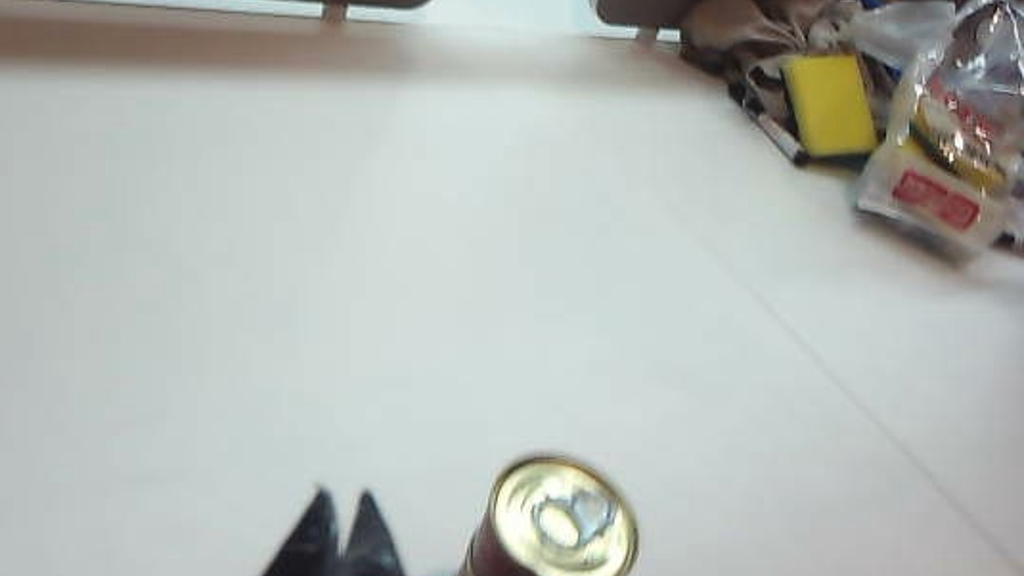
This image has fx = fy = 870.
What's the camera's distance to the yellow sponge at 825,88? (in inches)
Maybe 34.0 inches.

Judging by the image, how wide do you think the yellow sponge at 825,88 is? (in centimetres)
6.9 centimetres or so.

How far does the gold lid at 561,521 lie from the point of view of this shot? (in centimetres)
It's roughly 30.3 centimetres from the lens.

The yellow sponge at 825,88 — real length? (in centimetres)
Around 10.0 centimetres, longest side.

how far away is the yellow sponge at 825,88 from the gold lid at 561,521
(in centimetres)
About 69.2 centimetres, straight-line.

